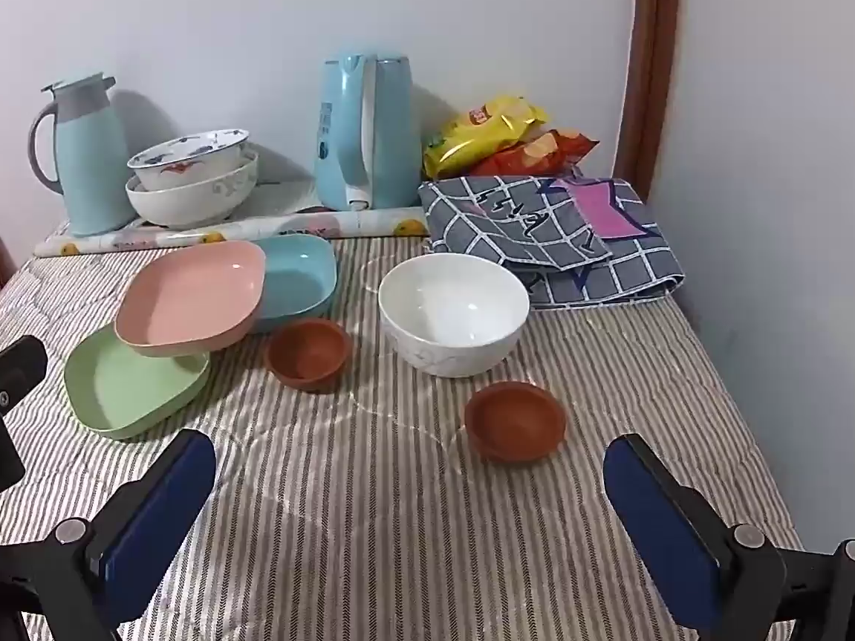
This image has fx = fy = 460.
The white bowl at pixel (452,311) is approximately 119 mm in width.
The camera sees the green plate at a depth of 352 mm.
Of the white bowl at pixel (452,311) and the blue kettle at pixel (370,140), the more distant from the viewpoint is the blue kettle.
